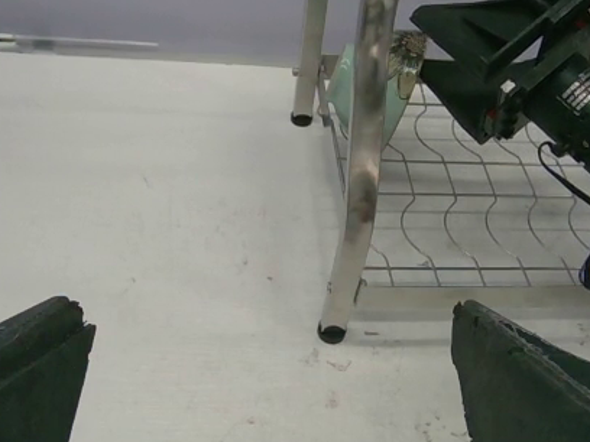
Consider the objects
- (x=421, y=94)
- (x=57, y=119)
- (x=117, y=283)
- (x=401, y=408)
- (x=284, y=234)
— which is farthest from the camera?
(x=421, y=94)

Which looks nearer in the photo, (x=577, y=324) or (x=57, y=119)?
(x=577, y=324)

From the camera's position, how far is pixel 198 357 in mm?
483

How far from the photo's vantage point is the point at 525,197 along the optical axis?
2.083ft

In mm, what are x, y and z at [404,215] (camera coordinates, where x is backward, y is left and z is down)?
(-603, -105, -4)

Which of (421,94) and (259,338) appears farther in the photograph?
(421,94)

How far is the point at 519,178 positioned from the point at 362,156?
32.9 cm

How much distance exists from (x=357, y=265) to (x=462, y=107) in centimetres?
16.1

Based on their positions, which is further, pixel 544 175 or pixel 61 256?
pixel 544 175

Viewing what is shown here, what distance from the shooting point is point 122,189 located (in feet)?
1.931

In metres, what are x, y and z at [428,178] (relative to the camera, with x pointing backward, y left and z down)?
(-0.640, -0.136, -0.043)

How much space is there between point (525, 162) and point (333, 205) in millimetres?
225

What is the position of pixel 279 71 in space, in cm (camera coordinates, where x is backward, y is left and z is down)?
(-73.1, 1.8, -17.3)

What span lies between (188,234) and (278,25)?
31.0 cm

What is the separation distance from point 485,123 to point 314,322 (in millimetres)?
208

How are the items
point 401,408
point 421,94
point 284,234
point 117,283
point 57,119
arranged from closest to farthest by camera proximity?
point 401,408 → point 117,283 → point 284,234 → point 57,119 → point 421,94

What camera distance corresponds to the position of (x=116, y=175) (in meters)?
0.599

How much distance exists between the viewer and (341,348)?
0.501 metres

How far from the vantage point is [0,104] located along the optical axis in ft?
2.120

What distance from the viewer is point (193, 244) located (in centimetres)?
55.5

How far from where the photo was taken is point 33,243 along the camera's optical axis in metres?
0.539

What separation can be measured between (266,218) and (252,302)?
0.094m

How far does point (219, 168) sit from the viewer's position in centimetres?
61.9
